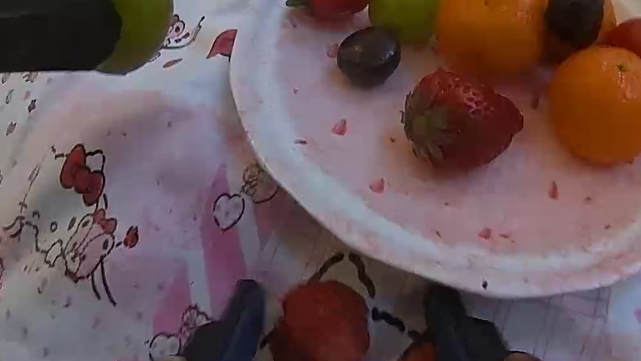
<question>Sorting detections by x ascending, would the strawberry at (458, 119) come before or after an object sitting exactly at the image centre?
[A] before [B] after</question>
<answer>[B] after</answer>
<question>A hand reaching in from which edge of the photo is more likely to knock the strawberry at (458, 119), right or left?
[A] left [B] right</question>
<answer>[B] right</answer>
